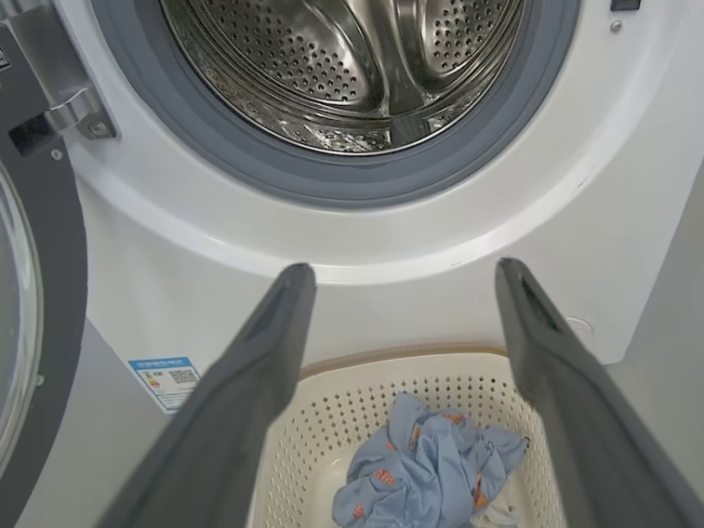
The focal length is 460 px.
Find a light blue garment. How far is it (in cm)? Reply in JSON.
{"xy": [429, 458], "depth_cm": 37.9}
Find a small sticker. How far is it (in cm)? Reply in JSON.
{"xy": [168, 375], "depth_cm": 49.1}
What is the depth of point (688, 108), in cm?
35.5
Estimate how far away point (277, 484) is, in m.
0.419
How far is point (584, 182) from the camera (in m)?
0.390
